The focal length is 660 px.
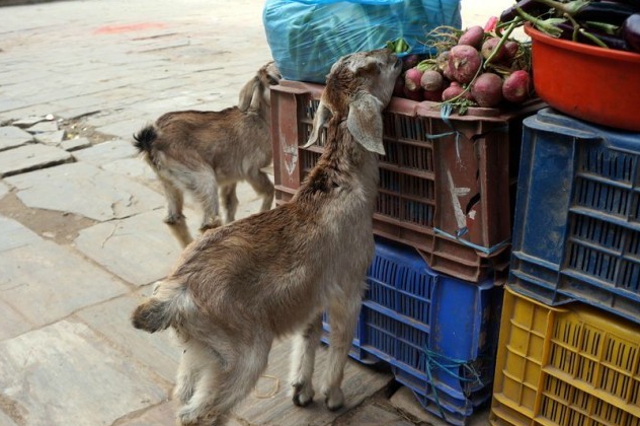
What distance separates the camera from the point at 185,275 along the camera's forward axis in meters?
2.65

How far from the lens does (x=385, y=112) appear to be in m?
3.13

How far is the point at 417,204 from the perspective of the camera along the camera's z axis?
3.12 meters

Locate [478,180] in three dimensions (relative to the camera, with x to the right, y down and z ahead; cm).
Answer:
(67, -14, 280)

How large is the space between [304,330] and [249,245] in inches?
27.9

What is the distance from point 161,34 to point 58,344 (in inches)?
445

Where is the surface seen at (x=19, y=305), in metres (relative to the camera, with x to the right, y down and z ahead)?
(-1.95, 0.60, 4.20)

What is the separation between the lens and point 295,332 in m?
3.06

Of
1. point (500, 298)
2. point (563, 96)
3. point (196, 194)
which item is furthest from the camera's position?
point (196, 194)

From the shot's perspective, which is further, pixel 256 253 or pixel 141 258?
pixel 141 258

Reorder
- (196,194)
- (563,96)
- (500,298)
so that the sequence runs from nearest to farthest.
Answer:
1. (563,96)
2. (500,298)
3. (196,194)

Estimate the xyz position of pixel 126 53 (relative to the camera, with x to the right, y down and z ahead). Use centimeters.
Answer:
(-361, -297, 1213)

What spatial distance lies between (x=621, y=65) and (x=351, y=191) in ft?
4.16

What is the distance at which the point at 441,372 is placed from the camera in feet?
10.4

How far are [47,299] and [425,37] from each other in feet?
9.52

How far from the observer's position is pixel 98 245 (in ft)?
16.4

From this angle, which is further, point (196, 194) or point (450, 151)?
point (196, 194)

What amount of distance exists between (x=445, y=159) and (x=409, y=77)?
19.7 inches

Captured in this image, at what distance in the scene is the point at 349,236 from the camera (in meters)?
3.08

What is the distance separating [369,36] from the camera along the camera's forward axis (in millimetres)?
3366

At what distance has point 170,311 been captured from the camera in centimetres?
257

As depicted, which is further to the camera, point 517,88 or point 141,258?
point 141,258

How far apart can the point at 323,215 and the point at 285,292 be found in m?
0.44
